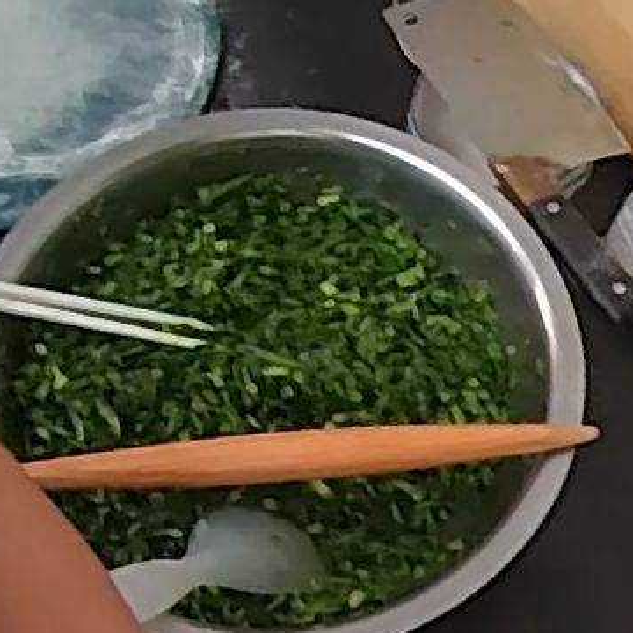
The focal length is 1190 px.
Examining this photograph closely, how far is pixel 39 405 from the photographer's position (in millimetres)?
681

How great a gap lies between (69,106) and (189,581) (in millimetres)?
402

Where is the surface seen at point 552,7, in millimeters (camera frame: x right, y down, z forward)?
(182, -238, 919)

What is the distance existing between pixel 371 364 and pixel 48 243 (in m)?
0.210

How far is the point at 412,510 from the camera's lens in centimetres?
70.6

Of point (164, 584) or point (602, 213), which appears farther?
point (602, 213)

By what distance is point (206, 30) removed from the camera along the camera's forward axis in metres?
0.907

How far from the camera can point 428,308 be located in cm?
75.0

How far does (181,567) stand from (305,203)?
0.902 ft

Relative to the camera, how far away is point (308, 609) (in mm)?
637

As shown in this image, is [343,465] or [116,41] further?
[116,41]

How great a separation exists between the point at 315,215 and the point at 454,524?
0.219 m

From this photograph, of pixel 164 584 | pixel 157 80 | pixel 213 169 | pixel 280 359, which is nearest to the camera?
pixel 164 584

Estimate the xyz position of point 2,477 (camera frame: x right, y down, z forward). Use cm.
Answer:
(-10.7, 5.5, 40.4)

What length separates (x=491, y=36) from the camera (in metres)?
0.802

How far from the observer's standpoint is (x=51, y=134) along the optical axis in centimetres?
85.0

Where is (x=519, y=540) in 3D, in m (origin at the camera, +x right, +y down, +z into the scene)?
(0.104, 0.115, 0.610)

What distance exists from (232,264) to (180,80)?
8.54 inches

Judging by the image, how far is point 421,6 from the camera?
2.716 feet

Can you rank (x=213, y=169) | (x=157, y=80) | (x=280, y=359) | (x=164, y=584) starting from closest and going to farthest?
(x=164, y=584), (x=280, y=359), (x=213, y=169), (x=157, y=80)

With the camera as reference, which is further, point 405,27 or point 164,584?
point 405,27

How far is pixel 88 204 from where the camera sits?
0.717 m

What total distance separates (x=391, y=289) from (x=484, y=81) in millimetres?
155
